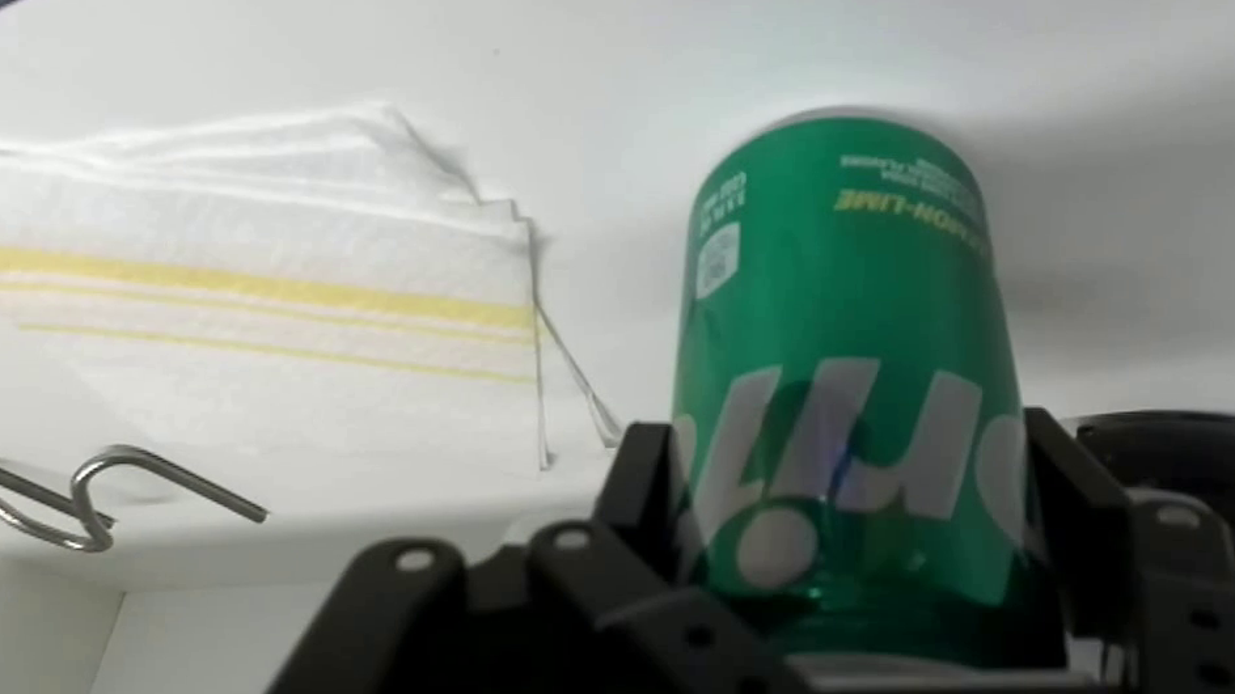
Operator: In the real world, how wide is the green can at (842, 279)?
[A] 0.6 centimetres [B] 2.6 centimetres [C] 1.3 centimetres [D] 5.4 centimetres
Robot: [D] 5.4 centimetres
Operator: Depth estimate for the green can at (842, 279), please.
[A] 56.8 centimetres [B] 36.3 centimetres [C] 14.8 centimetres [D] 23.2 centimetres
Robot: [C] 14.8 centimetres
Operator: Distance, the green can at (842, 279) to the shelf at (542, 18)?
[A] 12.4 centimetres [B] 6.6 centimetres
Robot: [B] 6.6 centimetres
